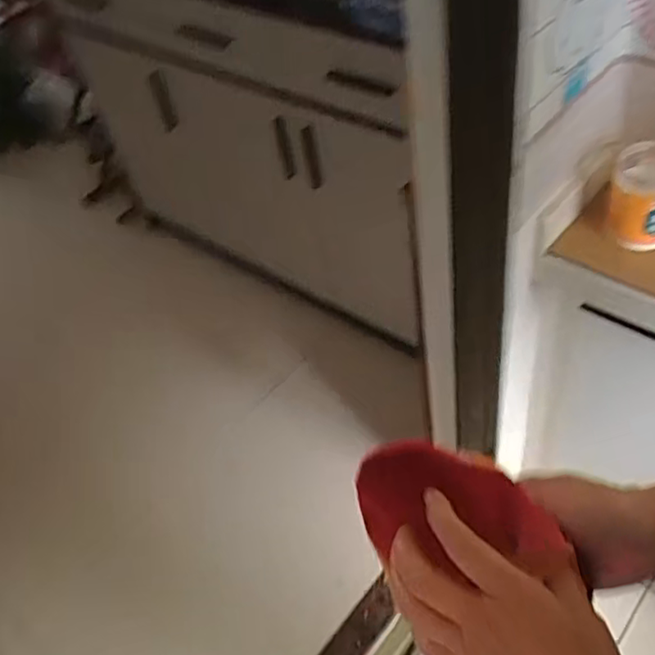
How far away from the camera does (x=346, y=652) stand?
1267mm

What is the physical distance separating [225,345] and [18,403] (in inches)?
23.84

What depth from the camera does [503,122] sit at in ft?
2.277

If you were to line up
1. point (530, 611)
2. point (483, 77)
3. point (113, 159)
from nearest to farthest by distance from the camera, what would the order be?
point (530, 611) → point (483, 77) → point (113, 159)

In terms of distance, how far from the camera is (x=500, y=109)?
67.8cm

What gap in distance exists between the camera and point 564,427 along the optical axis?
3.291 ft

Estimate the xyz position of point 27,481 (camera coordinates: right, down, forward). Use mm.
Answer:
(-869, 453, 1959)

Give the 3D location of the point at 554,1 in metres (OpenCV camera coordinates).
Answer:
(0.203, -0.290, 0.583)

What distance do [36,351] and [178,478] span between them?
0.537 metres

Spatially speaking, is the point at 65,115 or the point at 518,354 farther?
the point at 65,115

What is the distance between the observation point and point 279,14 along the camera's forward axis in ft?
4.070

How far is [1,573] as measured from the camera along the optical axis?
6.242ft

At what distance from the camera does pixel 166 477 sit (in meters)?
1.978

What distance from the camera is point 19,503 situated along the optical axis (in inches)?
77.23

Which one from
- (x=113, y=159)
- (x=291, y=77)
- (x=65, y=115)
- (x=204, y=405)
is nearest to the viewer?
(x=291, y=77)

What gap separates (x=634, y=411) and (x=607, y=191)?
368 mm

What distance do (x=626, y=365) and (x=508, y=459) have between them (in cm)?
23.5

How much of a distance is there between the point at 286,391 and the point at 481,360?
37.75 inches

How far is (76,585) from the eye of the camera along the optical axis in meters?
1.797

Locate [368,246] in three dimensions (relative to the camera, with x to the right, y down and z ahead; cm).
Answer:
(10.8, -20.5, 166.5)

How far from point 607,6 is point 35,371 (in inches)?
67.74

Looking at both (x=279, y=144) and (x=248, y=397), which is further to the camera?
(x=248, y=397)

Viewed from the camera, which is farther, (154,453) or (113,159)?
(113,159)
